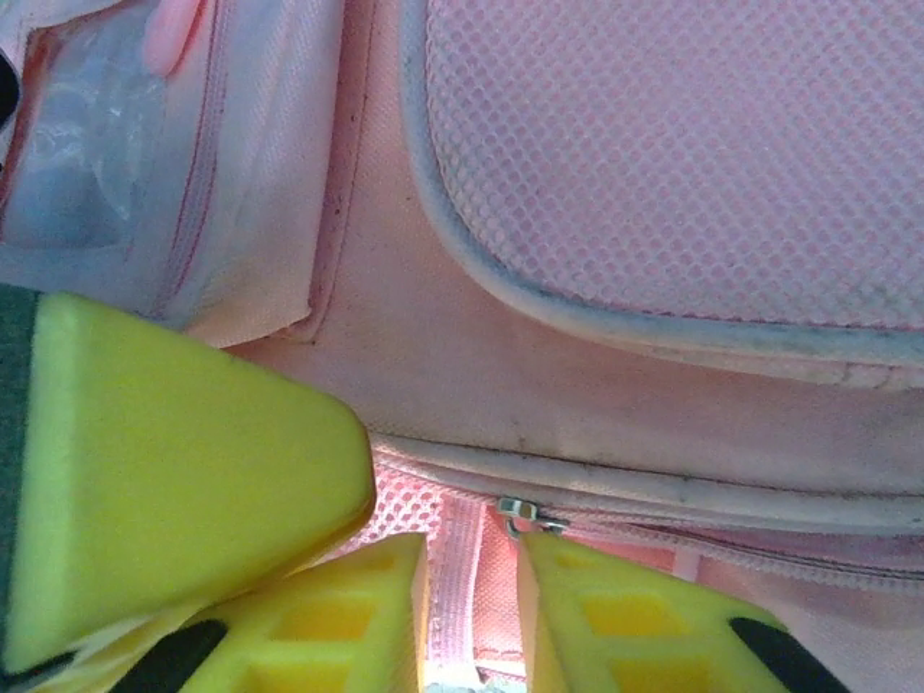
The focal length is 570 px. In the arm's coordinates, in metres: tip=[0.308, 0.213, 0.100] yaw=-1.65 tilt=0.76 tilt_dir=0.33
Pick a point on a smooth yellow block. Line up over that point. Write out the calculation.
Smooth yellow block: pixel (159, 462)
Where the gripper would land: (515, 546)
Error right in the picture ≈ -0.012 m
Error up in the picture ≈ 0.014 m
Picture right, in the arm's axes = (cos(yaw), sin(yaw)) = (cos(-1.65), sin(-1.65)) = (-0.079, -0.997)
Picture up, in the arm's axes = (-sin(yaw), cos(yaw)) = (0.997, -0.079)
Move = error right × picture right + error up × picture up = -0.012 × (-0.079, -0.997) + 0.014 × (0.997, -0.079) = (0.015, 0.011) m
Target = tip + move = (0.308, 0.213) + (0.015, 0.011) = (0.323, 0.224) m
Length of the move = √(0.015² + 0.011²) = 0.019 m
Lined up before moving (within 0.02 m)? 0.019 < 0.02, so yes
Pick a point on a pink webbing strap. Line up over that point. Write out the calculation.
Pink webbing strap: pixel (465, 578)
Where the gripper would land: (515, 546)
Error right in the picture ≈ -0.010 m
Error up in the picture ≈ -0.007 m
Picture right, in the arm's axes = (cos(yaw), sin(yaw)) = (cos(-1.65), sin(-1.65)) = (-0.079, -0.997)
Picture up, in the arm's axes = (-sin(yaw), cos(yaw)) = (0.997, -0.079)
Move = error right × picture right + error up × picture up = -0.010 × (-0.079, -0.997) + (-0.007) × (0.997, -0.079) = (-0.006, 0.011) m
Target = tip + move = (0.308, 0.213) + (-0.006, 0.011) = (0.302, 0.224) m
Length of the move = √((-0.006)² + 0.011²) = 0.013 m
Lined up before moving (within 0.02 m)? 0.013 < 0.02, so yes
